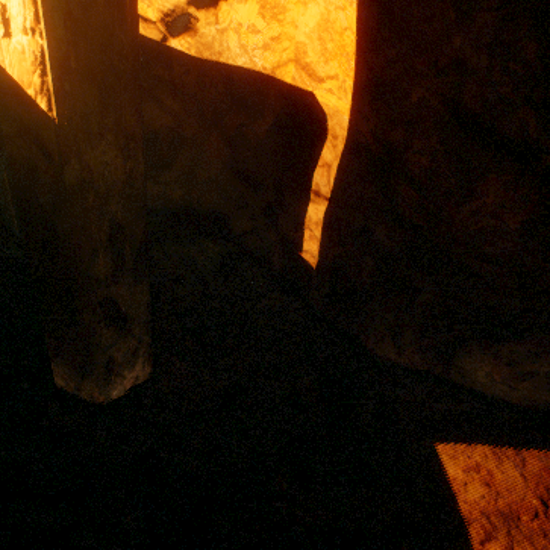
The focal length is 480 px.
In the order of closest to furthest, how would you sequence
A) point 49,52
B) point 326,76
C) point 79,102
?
point 49,52 → point 79,102 → point 326,76

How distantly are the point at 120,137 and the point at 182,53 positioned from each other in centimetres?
94

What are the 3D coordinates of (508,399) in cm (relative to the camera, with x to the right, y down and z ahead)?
(83, 44, 168)

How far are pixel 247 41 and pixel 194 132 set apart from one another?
19.1 inches

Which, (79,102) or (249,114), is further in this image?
(249,114)

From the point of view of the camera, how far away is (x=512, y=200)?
51.6 inches

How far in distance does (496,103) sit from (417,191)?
1.05 ft

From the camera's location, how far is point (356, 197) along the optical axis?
1636 mm

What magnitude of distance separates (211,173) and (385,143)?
916mm

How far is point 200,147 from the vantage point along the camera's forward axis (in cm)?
212

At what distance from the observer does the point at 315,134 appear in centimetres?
174

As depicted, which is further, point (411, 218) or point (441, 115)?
point (411, 218)

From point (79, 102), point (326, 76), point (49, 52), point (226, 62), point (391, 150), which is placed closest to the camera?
point (49, 52)

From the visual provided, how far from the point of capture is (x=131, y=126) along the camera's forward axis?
3.77 ft

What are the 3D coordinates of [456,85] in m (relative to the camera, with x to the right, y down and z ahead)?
(0.45, -0.46, 1.25)

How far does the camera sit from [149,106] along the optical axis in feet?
6.88

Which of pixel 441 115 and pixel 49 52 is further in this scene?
pixel 441 115

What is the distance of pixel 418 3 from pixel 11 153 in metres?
0.99

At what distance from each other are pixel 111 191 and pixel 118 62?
278 mm

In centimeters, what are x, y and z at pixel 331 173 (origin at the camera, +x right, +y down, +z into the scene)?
(19, -34, 171)

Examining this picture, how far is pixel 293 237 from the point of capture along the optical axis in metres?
1.98

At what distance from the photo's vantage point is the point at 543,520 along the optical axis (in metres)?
1.37

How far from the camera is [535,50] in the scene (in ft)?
3.66
